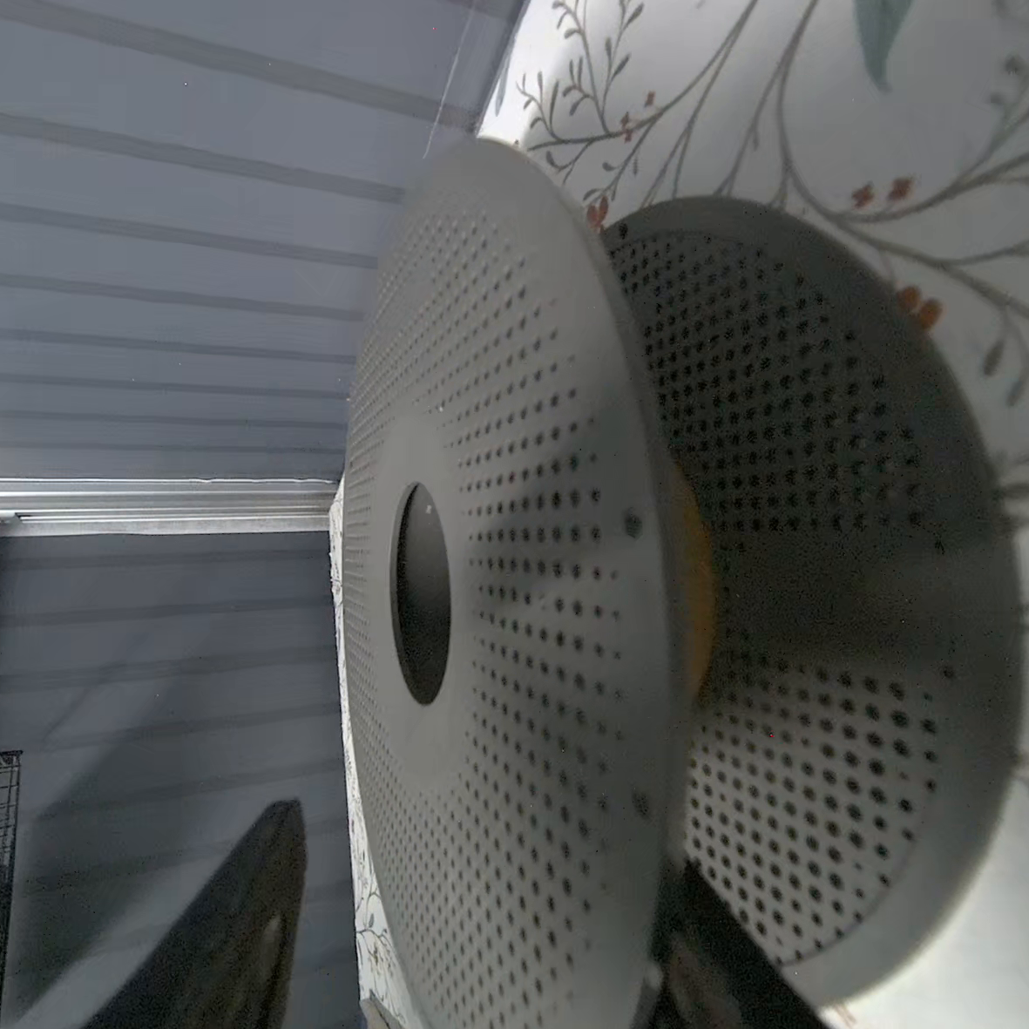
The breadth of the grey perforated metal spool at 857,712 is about 6 cm.
